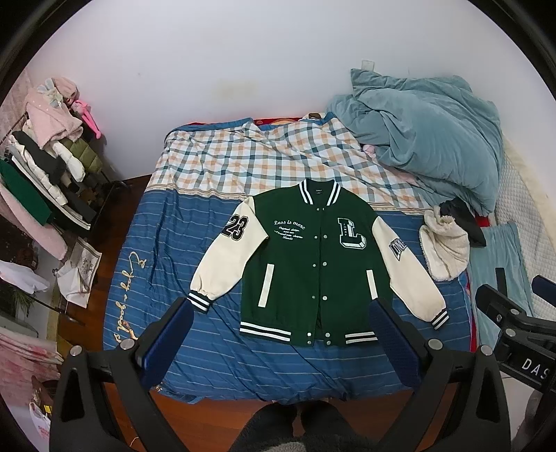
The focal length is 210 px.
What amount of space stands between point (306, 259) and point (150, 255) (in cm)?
61.9

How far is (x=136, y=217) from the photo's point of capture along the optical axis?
2.798 feet

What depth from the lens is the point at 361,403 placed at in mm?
788

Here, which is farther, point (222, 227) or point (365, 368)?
point (222, 227)

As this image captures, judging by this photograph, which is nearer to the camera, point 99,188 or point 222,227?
point 222,227

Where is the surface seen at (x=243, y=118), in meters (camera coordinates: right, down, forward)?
(-0.236, -0.763, 1.215)

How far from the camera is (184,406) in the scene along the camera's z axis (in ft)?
2.595

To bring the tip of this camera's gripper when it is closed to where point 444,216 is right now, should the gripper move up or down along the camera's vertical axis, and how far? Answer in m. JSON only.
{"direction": "up", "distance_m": 0.110}

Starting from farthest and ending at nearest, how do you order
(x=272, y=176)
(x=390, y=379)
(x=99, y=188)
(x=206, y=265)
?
(x=99, y=188)
(x=272, y=176)
(x=206, y=265)
(x=390, y=379)

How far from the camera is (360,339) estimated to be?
1.982 ft

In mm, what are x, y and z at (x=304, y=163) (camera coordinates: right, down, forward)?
(118, -353, 990)

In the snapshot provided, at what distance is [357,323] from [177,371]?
622 millimetres

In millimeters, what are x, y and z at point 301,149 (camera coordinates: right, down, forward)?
(107, -443, 1021)

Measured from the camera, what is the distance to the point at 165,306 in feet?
2.141

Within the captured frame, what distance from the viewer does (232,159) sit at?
3.356ft

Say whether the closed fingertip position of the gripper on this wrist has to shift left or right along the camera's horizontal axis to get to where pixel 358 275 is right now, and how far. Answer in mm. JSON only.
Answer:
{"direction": "right", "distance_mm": 284}

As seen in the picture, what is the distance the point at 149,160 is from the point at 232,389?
1.709 m

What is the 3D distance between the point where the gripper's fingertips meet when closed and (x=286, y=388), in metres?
0.598

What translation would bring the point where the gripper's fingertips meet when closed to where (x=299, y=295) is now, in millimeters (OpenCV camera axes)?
(65, 163, 559)

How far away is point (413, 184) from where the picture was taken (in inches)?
34.60

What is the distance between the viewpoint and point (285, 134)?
108.3 centimetres

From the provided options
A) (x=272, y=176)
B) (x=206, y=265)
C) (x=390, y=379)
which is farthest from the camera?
(x=272, y=176)

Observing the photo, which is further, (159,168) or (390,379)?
(159,168)

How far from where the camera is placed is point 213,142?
43.47 inches

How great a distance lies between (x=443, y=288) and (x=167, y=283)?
3.582 feet

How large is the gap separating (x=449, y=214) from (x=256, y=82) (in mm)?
1198

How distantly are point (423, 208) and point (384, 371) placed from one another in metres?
0.745
